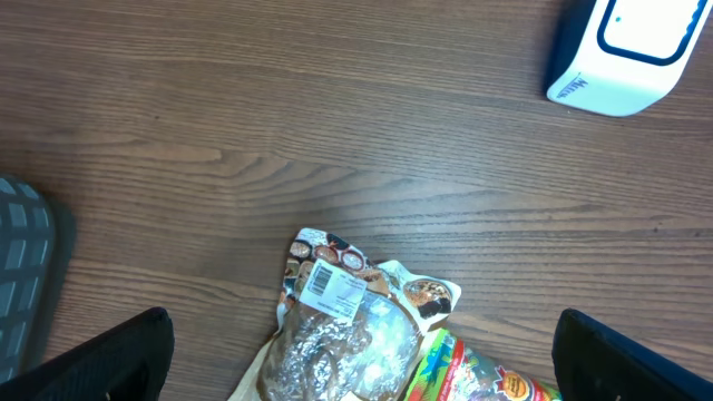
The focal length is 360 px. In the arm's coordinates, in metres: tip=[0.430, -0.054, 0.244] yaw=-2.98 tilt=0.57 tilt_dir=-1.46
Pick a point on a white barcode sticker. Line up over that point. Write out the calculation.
White barcode sticker: at (332, 293)
Where the gripper would land: (349, 268)
Gap right in the image ≈ -0.014 m
Gap up in the image ≈ -0.021 m
Image right, in the arm's axes = (cos(yaw), sin(yaw)) = (cos(-2.98), sin(-2.98)) = (-0.987, -0.161)
Image up, in the arm's axes = (-sin(yaw), cos(yaw)) = (0.161, -0.987)
Move = gap right * image right + gap up * image up = -0.014 * (-0.987, -0.161) + (-0.021) * (0.161, -0.987) = (0.010, 0.023) m
Goal = tip + move = (0.430, -0.054) + (0.010, 0.023) = (0.440, -0.031) m
Distance to move = sqrt(0.010^2 + 0.023^2) = 0.025 m
Lined up already (within 0.02 m)? 0.025 >= 0.02, so no
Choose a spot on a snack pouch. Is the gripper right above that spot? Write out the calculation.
Snack pouch: at (364, 311)
Where the gripper would land: (349, 268)
Gap right in the image ≈ 0.013 m
Gap up in the image ≈ -0.036 m
Image right, in the arm's axes = (cos(yaw), sin(yaw)) = (cos(-2.98), sin(-2.98)) = (-0.987, -0.161)
Image up, in the arm's axes = (-sin(yaw), cos(yaw)) = (0.161, -0.987)
Move = gap right * image right + gap up * image up = 0.013 * (-0.987, -0.161) + (-0.036) * (0.161, -0.987) = (-0.019, 0.033) m
Goal = tip + move = (0.430, -0.054) + (-0.019, 0.033) = (0.411, -0.021) m
Distance to move = sqrt((-0.019)^2 + 0.033^2) = 0.038 m
Lined up (within 0.02 m)? 0.038 >= 0.02, so no
